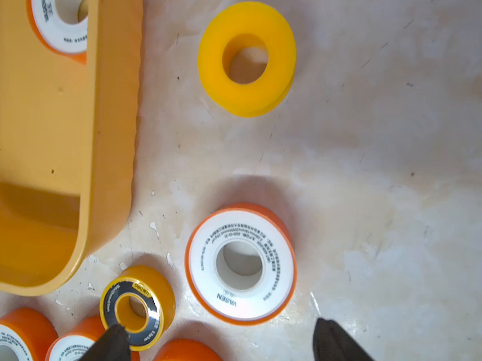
If an object at the centre and the orange spool at pixel (12,343) were listed from left to right, would the orange spool at pixel (12,343) be listed after or before the centre object? -> before
If the gripper drifted off the orange-rimmed spool at pixel (73,345) and ended up over the plain yellow spool at pixel (248,25), which way did it drift, left or right? -> right
Moving the orange spool at pixel (12,343) away from the photo's centre by pushing: which side is the pusher on, right or left? -> right
If two balls were rolled at equal speed straight from the camera, one to the plain yellow spool at pixel (248,25) and one to the orange spool at pixel (12,343), which object would be hit first, the plain yellow spool at pixel (248,25) or the orange spool at pixel (12,343)? -> the plain yellow spool
A helper must lay a rope straight from the camera to one object. Which requires the shortest rope, the plain yellow spool at pixel (248,25) or the orange spool at pixel (12,343)? -> the plain yellow spool
Would the orange-rimmed spool at pixel (73,345) have to move leftward in the picture to reach its centre? -> no
